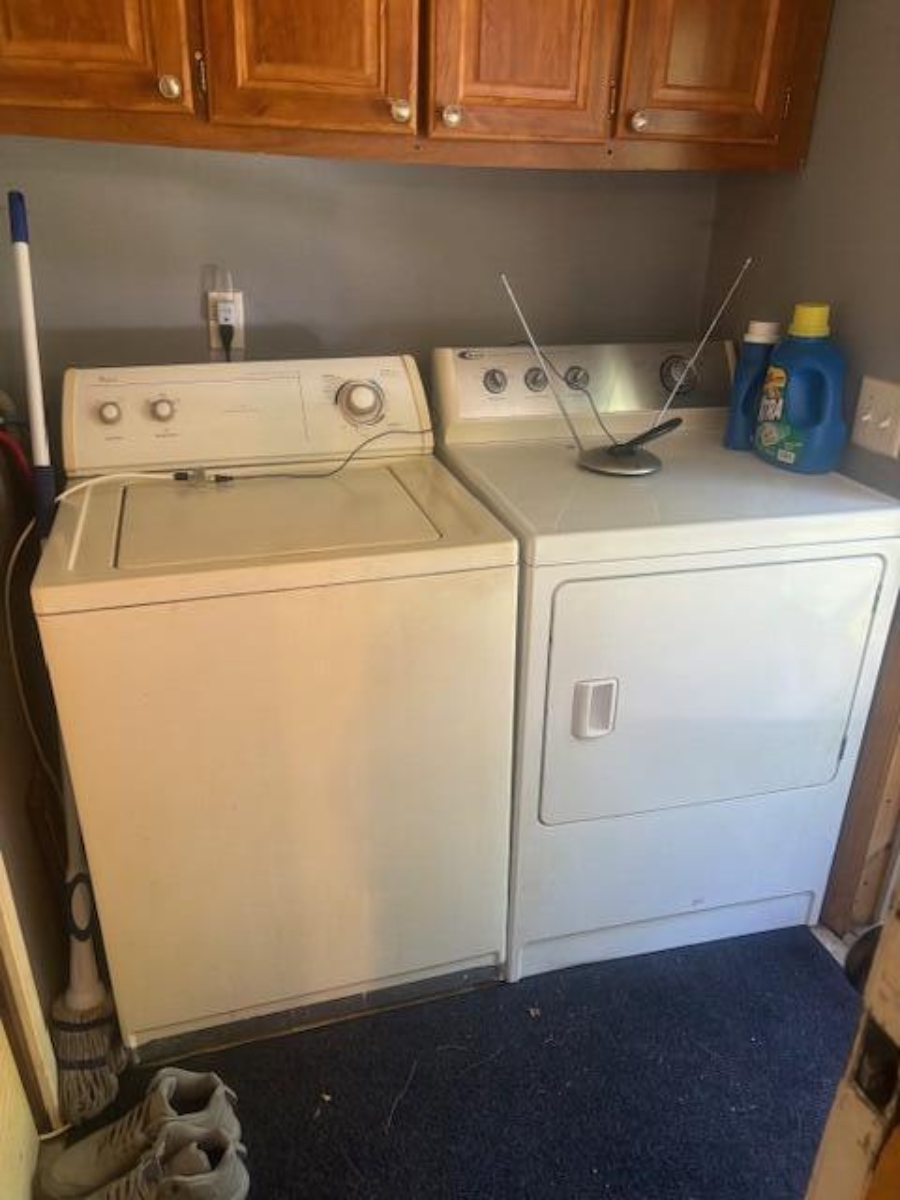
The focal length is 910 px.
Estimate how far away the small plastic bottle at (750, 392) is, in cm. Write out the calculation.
Endpoints: (764, 321), (732, 449)
Real span ≈ 26.5 cm
Span in pixels = √((764 − 732)² + (449 − 321)²) = 132 px
Distance from the camera = focal length × real span / span in pixels = 910 × 26.5 / 132 = 182.7 cm
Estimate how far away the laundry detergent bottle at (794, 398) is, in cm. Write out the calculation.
Endpoints: (821, 302), (797, 473)
Real span ≈ 32.2 cm
Span in pixels = √((821 − 797)² + (473 − 302)²) = 173 px
Distance from the camera = focal length × real span / span in pixels = 910 × 32.2 / 173 = 169.4 cm
